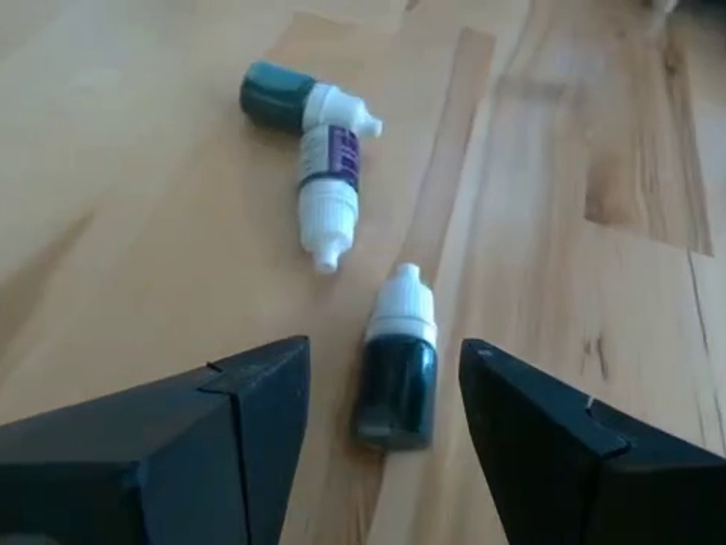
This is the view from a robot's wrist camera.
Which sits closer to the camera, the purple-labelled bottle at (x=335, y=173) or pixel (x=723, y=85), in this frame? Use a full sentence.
The purple-labelled bottle at (x=335, y=173) and pixel (x=723, y=85) differ in depth, and the closer of them is the purple-labelled bottle at (x=335, y=173).
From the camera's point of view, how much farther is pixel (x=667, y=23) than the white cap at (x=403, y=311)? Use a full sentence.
Pixel (x=667, y=23) is more remote from the camera than the white cap at (x=403, y=311) by 12 centimetres.
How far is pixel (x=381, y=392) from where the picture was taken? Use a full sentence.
In this image, the depth of pixel (x=381, y=392) is roughly 11 centimetres.
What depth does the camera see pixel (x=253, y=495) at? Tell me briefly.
The z-distance from the camera to pixel (x=253, y=495) is 6 centimetres.
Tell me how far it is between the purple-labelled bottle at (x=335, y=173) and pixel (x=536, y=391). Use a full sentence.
The distance of the purple-labelled bottle at (x=335, y=173) from pixel (x=536, y=391) is about 9 centimetres.
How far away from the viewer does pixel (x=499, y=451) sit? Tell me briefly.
In camera coordinates, pixel (x=499, y=451) has a depth of 9 centimetres.
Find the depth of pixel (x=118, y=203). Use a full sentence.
Seen from the camera, pixel (x=118, y=203) lies at a depth of 15 centimetres.
